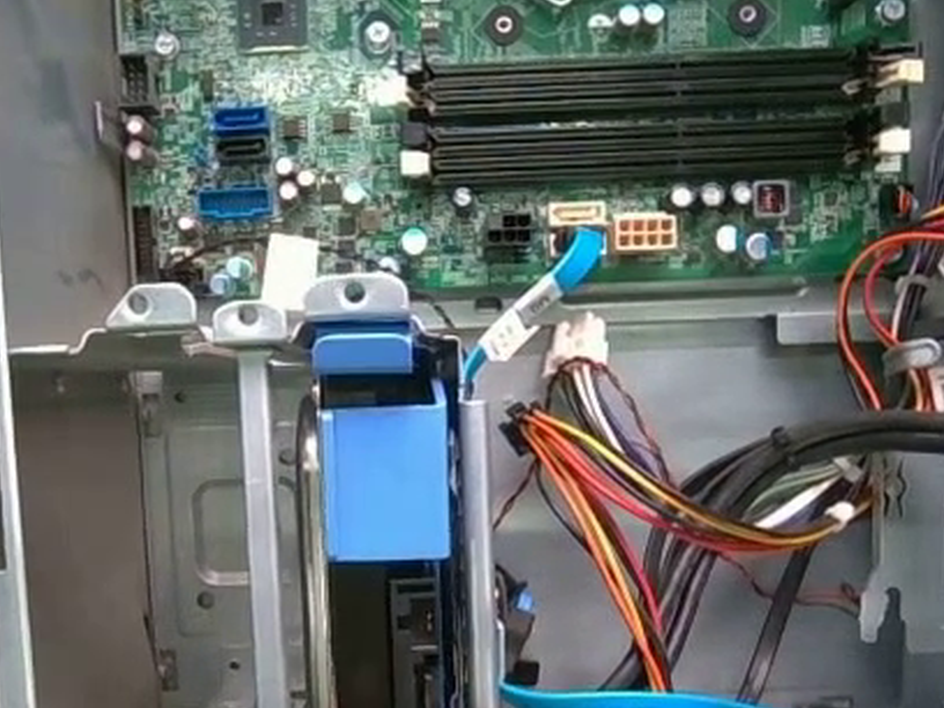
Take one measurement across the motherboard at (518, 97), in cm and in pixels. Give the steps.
Physical span ≈ 24.6 cm
Edge pixels: (123, 97), (908, 97)
Span in the image = 908 - 123 = 785 px
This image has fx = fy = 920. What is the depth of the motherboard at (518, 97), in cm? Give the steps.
Depth = focal length × physical span / span in the image = 920 × 24.6 / 785 = 28.8 cm
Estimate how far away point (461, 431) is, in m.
0.170
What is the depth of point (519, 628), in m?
0.305
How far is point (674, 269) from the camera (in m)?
0.298
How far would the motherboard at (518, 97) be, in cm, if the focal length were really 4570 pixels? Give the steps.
Depth = focal length × physical span / span in the image = 4570 × 24.6 / 785 = 143.2 cm
